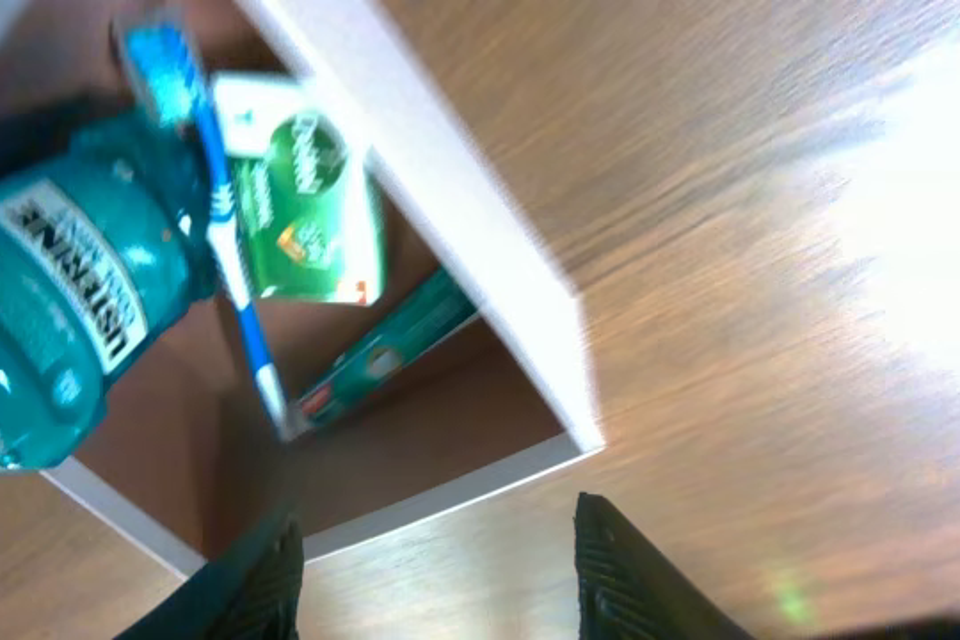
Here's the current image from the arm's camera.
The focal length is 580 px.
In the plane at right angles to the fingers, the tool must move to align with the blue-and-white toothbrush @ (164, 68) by 89 millimetres to the left and 68 millimetres up.
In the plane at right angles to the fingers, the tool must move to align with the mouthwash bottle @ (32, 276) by 107 millimetres to the left and 17 millimetres up.
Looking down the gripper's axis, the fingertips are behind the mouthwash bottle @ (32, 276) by 74 millimetres.
